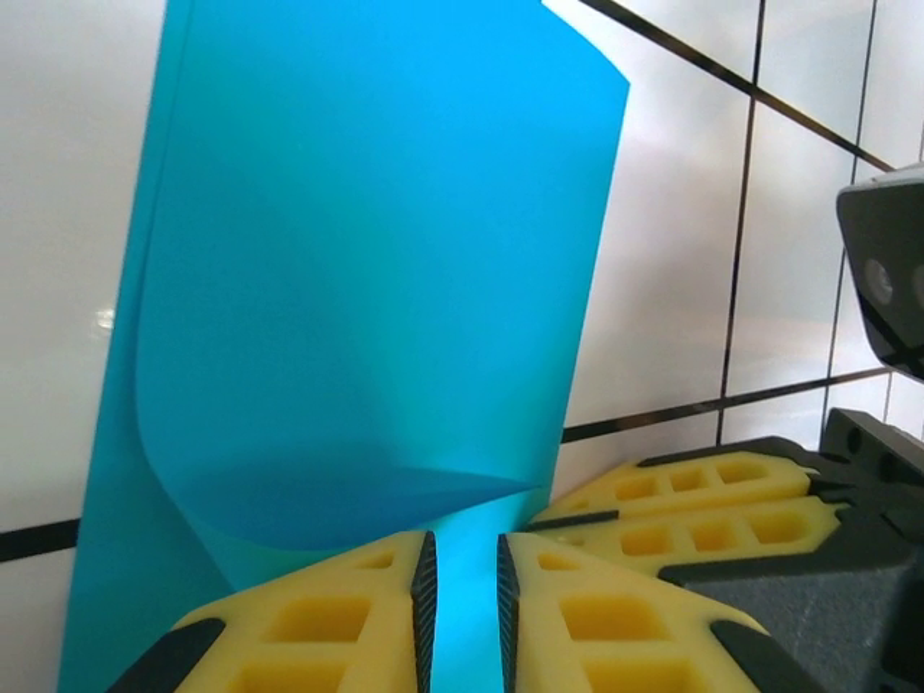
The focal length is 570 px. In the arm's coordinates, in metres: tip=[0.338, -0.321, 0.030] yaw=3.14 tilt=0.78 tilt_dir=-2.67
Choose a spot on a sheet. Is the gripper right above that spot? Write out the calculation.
Sheet: at (374, 262)
Where the gripper would land: (397, 519)
Error right in the image ~ -0.004 m
Error up in the image ~ 0.049 m
Image right, in the arm's axes = (cos(yaw), sin(yaw)) = (cos(3.14), sin(3.14)) = (-1.000, 0.002)
Image up, in the arm's axes = (-sin(yaw), cos(yaw)) = (-0.002, -1.000)
Move = error right * image right + error up * image up = -0.004 * (-1.000, 0.002) + 0.049 * (-0.002, -1.000) = (0.004, -0.049) m
Goal = tip + move = (0.338, -0.321) + (0.004, -0.049) = (0.342, -0.370) m
Length of the move = sqrt(0.004**2 + (-0.049)**2) = 0.049 m
Lined up (within 0.02 m)? 0.049 >= 0.02, so no
